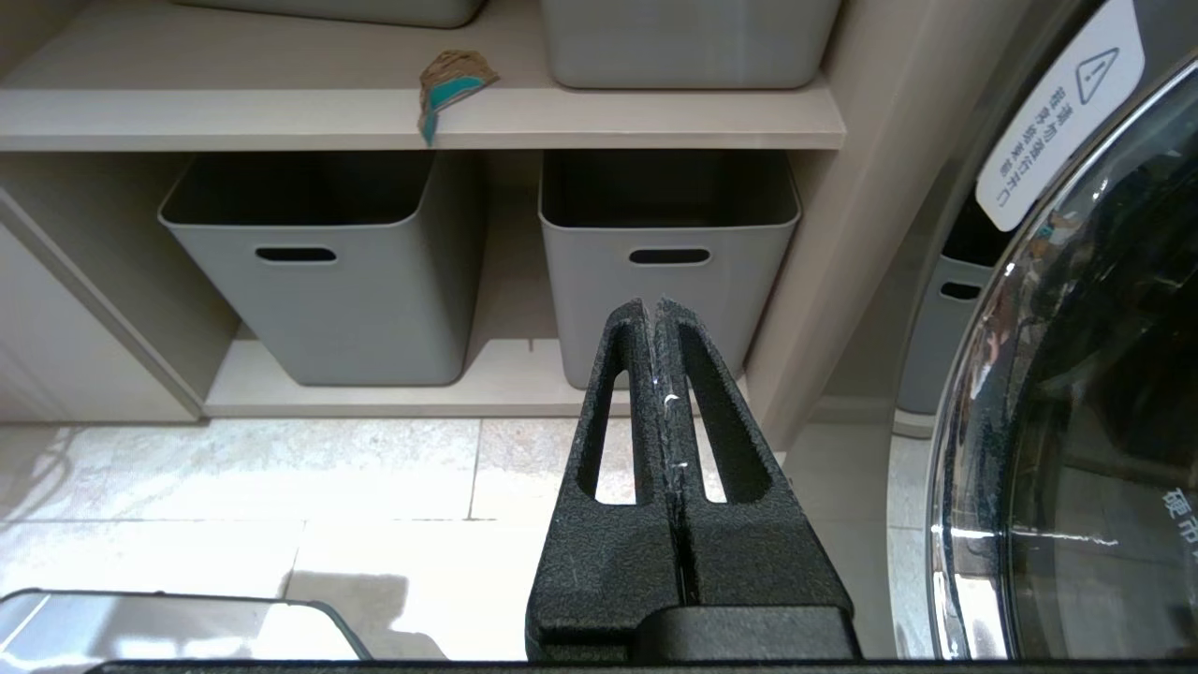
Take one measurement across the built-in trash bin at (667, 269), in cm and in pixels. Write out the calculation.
Actual span ≈ 23.4 cm
Opposite edges: (548, 269), (777, 269)
Apparent span = 777 − 548 = 229 px
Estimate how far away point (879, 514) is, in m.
0.425
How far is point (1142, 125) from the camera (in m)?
0.223
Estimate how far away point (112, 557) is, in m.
0.712
